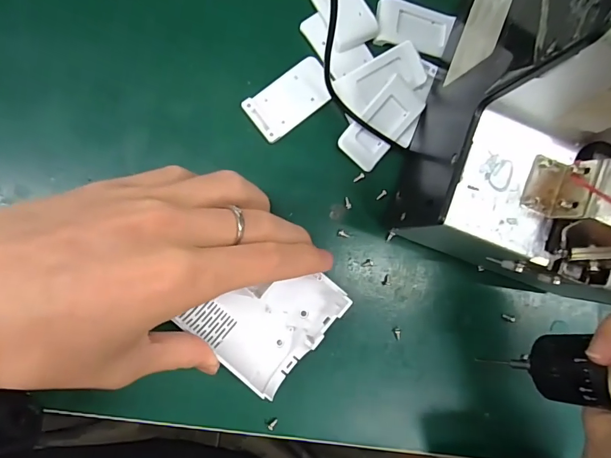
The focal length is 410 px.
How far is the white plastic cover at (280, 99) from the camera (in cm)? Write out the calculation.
Edges: (252, 122), (323, 69)
Real size ≈ 5.3 cm
Size in the image = √((323 − 252)² + (122 − 69)²) = 89 px
Depth = focal length × real size / size in the image = 410 × 5.3 / 89 = 24.4 cm
